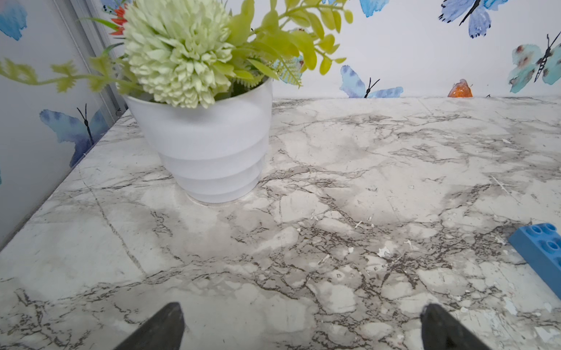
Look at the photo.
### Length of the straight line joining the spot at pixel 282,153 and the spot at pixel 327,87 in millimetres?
211 mm

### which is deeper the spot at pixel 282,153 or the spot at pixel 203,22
the spot at pixel 282,153

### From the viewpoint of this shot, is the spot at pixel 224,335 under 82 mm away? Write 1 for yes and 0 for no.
0

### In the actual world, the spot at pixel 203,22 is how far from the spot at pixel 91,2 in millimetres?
389 mm

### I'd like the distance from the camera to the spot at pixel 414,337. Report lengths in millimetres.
169 mm

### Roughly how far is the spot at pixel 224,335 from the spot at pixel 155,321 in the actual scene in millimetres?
111 mm

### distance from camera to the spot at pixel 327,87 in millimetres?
466 mm

